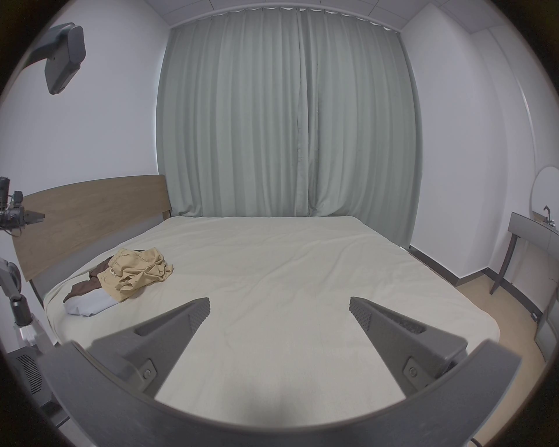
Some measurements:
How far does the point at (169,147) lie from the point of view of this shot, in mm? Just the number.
1223

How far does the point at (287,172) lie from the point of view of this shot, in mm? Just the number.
1387

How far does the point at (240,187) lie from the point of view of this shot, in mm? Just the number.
1423

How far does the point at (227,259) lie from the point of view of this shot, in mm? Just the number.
702

